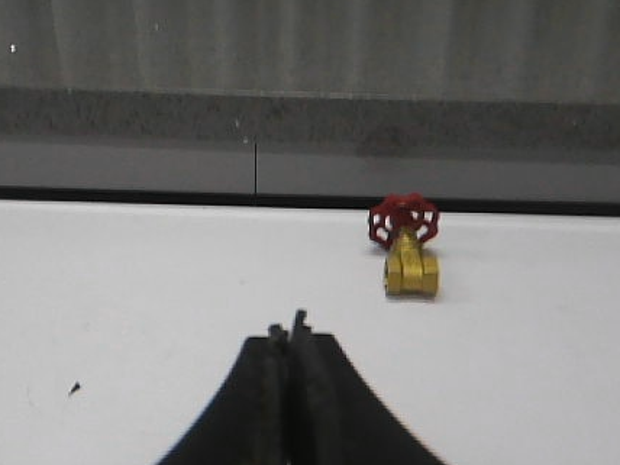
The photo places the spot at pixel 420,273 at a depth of eighteen inches.
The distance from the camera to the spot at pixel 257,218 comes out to twenty-three inches.
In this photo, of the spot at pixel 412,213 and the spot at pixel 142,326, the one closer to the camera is the spot at pixel 142,326.
